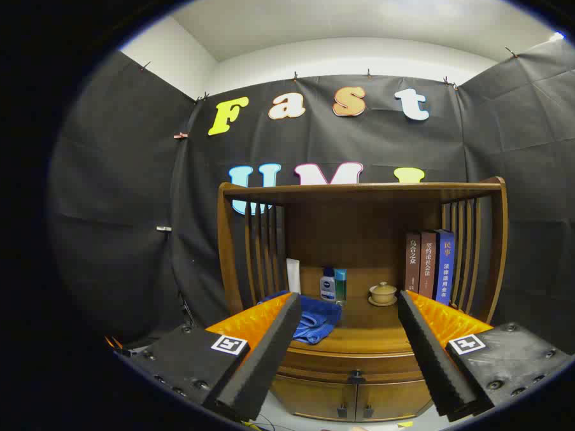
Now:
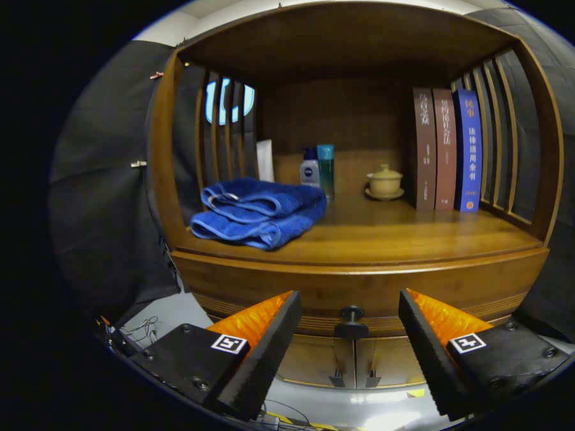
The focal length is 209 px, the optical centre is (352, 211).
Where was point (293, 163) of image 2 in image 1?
[314, 274]
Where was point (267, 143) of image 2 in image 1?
[295, 261]
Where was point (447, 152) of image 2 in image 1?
[426, 281]
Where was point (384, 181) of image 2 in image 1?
[381, 295]
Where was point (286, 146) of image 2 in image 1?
[308, 257]
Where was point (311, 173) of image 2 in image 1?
[328, 285]
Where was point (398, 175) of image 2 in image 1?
[392, 290]
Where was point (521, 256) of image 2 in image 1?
hidden
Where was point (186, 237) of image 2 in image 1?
hidden
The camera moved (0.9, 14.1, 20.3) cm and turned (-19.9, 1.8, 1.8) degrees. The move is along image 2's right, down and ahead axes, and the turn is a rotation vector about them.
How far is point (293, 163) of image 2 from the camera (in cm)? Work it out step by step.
Same point in image 1: (314, 274)
Lens distortion: too large to triangulate
Depth by eye ~ 52.7 cm
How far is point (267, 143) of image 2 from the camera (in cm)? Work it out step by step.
Same point in image 1: (295, 261)
Lens distortion: too large to triangulate
Depth by eye ~ 43.8 cm
